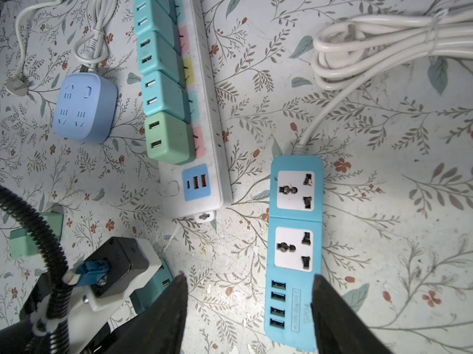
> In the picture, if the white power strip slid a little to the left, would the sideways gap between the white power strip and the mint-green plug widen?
no
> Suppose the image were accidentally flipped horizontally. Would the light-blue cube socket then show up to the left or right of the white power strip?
right
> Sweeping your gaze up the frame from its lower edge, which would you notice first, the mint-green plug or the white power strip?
the mint-green plug
